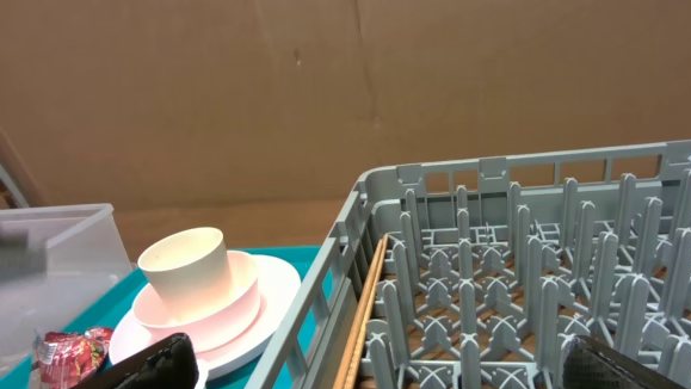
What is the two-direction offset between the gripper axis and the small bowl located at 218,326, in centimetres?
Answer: 14.2 centimetres left, 16.2 centimetres down
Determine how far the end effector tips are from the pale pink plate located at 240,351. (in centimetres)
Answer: around 28.2 centimetres
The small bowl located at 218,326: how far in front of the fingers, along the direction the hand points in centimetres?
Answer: around 19.6 centimetres
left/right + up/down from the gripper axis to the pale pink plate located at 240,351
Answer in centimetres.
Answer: 12.1 centimetres left, 17.7 centimetres down
